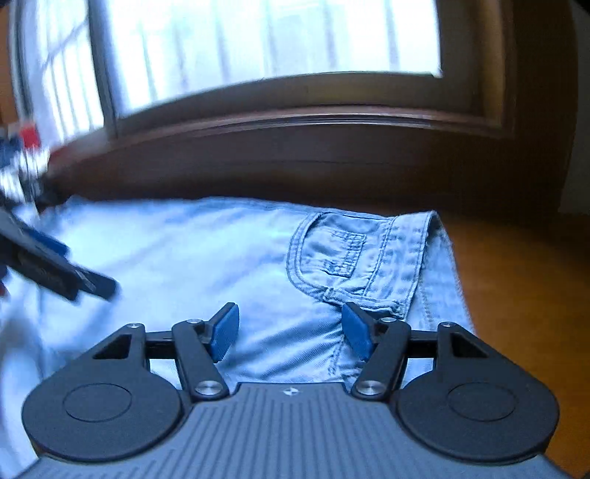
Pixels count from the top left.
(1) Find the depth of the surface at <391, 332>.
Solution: The range from the camera to the surface at <391, 332> is 9.4 cm.
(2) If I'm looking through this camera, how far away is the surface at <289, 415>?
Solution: The surface at <289, 415> sits 5.2 cm from the camera.
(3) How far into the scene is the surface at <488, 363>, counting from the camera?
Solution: The range from the camera to the surface at <488, 363> is 6.1 cm.
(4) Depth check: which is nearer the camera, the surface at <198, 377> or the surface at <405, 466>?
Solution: The surface at <198, 377> and the surface at <405, 466> differ in depth, and the closer of them is the surface at <405, 466>.
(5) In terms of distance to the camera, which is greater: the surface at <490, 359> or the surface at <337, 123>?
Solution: Of the surface at <490, 359> and the surface at <337, 123>, the camera is farther from the surface at <337, 123>.
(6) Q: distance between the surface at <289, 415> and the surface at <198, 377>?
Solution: The straight-line distance between the surface at <289, 415> and the surface at <198, 377> is 2.8 cm.
